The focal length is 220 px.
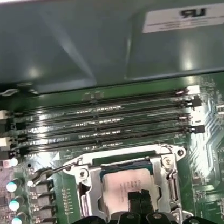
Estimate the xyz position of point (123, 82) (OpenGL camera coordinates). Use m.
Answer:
(0.009, 0.024, -0.176)

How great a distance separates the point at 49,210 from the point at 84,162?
46 mm

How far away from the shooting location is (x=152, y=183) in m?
0.17

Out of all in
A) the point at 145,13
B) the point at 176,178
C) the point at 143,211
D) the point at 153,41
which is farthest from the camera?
the point at 176,178

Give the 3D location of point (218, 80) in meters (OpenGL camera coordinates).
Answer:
(0.090, 0.027, -0.176)

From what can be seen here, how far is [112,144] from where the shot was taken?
6.96 inches

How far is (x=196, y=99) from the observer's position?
0.527 ft

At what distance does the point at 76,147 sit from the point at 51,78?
0.200ft

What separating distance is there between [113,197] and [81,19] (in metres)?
0.14

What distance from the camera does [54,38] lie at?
75mm

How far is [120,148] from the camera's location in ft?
0.58

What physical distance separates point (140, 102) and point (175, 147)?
47 millimetres

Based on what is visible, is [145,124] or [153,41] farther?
[145,124]

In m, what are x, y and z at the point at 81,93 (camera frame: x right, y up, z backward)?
(-0.024, 0.015, -0.178)

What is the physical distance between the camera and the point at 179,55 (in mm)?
114

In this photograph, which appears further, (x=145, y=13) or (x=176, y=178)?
(x=176, y=178)

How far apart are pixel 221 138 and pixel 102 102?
0.10 m

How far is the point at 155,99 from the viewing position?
175 mm

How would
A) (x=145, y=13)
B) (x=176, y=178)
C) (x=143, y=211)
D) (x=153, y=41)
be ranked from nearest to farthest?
(x=145, y=13), (x=153, y=41), (x=143, y=211), (x=176, y=178)

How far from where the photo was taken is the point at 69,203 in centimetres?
17.8

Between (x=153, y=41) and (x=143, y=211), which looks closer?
(x=153, y=41)

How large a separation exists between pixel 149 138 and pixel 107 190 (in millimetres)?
54

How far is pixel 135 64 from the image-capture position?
4.81 inches
